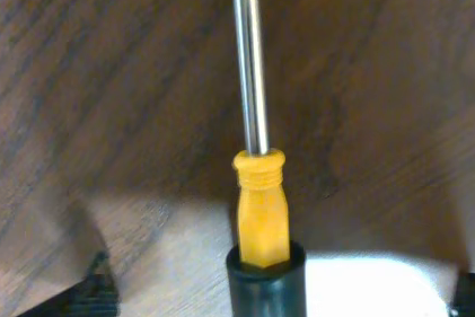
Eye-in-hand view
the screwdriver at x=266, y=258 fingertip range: 3cm.
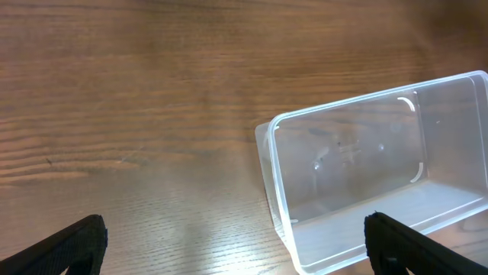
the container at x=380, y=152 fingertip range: 38cm.
